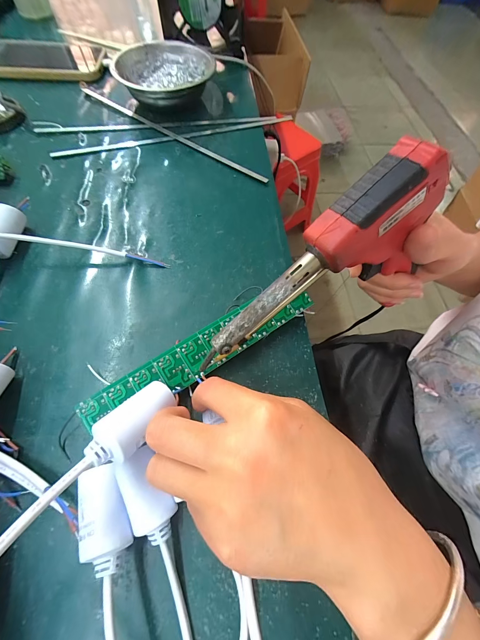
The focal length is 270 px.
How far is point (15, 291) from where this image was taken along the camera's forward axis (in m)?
0.239

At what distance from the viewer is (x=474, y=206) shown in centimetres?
101.8

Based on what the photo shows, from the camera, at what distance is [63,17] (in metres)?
1.426

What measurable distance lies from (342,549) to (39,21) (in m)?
0.875

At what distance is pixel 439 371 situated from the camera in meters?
0.248

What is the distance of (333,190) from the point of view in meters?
1.449

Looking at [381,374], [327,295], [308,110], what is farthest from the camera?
[308,110]

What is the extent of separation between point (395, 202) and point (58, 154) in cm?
36.9

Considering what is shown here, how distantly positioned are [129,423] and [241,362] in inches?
3.69

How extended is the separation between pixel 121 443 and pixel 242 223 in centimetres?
22.3

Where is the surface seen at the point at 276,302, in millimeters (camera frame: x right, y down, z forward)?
(22, -11, 170)

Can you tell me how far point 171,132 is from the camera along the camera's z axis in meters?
0.344

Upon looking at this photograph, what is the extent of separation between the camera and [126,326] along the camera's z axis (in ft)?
0.749

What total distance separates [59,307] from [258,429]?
8.21 inches

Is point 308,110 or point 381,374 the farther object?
point 308,110

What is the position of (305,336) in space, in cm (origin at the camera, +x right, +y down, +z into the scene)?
(5.5, 1.4, 23.0)

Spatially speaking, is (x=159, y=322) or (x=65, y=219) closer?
(x=159, y=322)

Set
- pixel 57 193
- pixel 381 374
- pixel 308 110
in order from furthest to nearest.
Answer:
pixel 308 110
pixel 381 374
pixel 57 193

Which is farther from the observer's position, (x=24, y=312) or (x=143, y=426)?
(x=24, y=312)

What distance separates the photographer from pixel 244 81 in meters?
0.458

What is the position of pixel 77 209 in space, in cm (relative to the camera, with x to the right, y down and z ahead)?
(-16.9, -11.5, 28.5)

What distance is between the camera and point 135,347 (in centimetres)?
22.0

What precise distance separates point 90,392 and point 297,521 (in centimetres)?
16.6
